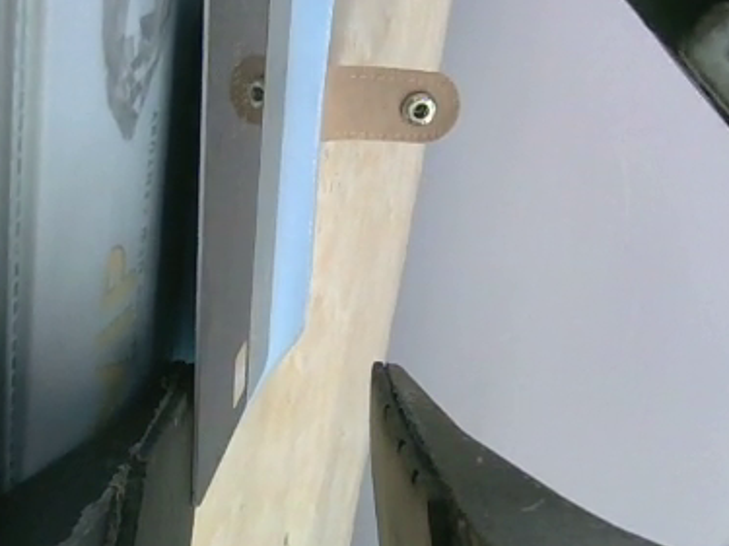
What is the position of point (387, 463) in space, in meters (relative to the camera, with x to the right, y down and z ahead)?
(0.003, 0.026, 0.115)

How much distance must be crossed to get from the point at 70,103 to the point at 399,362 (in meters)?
0.622

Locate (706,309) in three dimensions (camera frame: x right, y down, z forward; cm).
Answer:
(26.5, 2.9, 68.6)

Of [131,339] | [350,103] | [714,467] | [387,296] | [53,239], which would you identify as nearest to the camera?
[53,239]

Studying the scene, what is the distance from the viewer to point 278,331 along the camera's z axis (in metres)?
0.175

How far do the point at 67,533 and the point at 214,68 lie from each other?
7.0cm

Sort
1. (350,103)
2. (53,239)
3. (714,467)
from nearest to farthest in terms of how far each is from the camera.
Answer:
(53,239), (350,103), (714,467)

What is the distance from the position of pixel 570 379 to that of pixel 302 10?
57.5cm

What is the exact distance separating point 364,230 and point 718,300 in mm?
389

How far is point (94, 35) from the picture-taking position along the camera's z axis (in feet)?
0.290

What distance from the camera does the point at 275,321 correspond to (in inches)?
6.64

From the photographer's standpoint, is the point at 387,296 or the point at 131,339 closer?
the point at 131,339

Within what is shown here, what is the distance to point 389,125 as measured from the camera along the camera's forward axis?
240 millimetres

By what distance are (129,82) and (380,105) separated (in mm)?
141

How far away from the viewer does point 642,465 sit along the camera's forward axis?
66.9cm

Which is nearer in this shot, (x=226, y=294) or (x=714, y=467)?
(x=226, y=294)

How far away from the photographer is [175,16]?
110 millimetres

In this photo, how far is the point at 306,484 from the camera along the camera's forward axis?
391 millimetres

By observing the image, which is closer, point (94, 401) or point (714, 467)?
point (94, 401)

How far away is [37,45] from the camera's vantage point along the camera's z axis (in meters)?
0.078

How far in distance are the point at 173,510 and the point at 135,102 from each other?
0.053 meters

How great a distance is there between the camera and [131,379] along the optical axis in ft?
0.397

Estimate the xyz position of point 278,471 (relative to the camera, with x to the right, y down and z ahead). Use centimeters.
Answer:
(-3.4, 7.6, 32.1)
